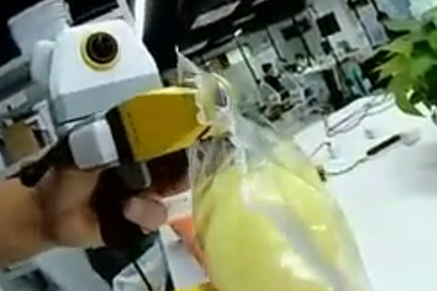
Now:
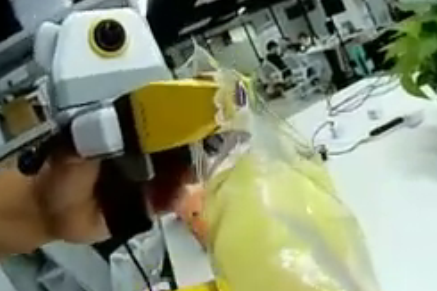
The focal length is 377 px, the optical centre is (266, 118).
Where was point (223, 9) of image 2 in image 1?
[220, 32]
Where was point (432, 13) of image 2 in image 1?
[423, 32]
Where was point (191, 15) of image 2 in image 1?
[188, 38]
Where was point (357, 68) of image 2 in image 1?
[354, 87]
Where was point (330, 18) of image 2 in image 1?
[326, 38]
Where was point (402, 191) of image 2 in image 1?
[399, 208]
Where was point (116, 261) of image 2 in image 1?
[119, 284]
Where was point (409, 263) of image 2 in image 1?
[407, 277]
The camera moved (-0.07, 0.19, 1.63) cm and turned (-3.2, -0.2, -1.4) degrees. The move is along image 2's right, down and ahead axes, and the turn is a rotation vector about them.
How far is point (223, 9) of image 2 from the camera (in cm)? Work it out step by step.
Match in image 1: (220, 32)
Lens distortion: small
Without the rotation = (220, 32) rotated by (3.2, 0.2, 1.4) degrees = (223, 8)
Shift in y = 8 - 9 = -1 px, too small to triangulate
Estimated depth ≈ 595.7 cm
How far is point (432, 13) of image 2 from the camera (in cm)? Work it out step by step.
Match in image 1: (423, 32)
Lens distortion: too large to triangulate
Estimated depth ≈ 60.5 cm
